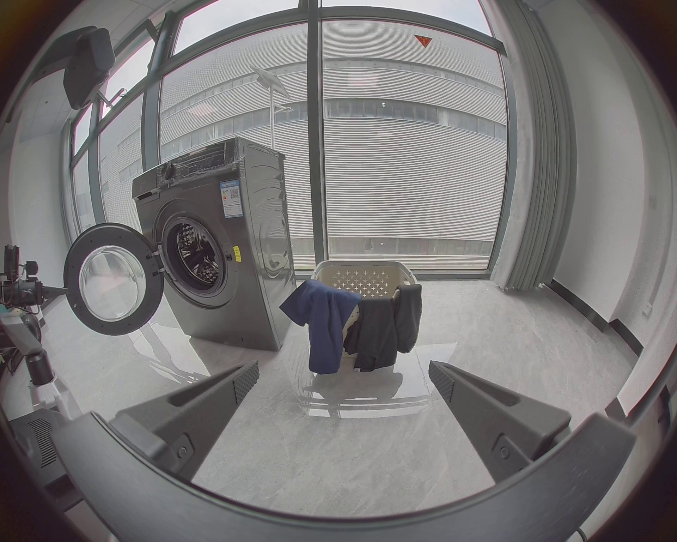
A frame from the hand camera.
Q1. nearer the camera? the clothes at 375,330 or pixel 325,175
Answer in JSON.
A1. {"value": "clothes at 375,330"}

Q2. Along the viewing direction, how far away is pixel 337,226, in mm? Answer in JSON.
A2. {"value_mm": 1293}

Q3. I'd like the distance from the camera to pixel 436,345. Use mm. Answer in JSON.
A3. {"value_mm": 765}

Q4. Report the depth value at pixel 435,179. Use mm. Answer in JSON.
A4. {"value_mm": 1112}

Q5. What is the depth value of pixel 462,259, in mm? Answer in JSON.
A5. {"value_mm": 1357}

Q6. I'd like to know the distance between the clothes at 375,330 and pixel 462,259. Use mm. Answer in JSON.
A6. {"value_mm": 1222}

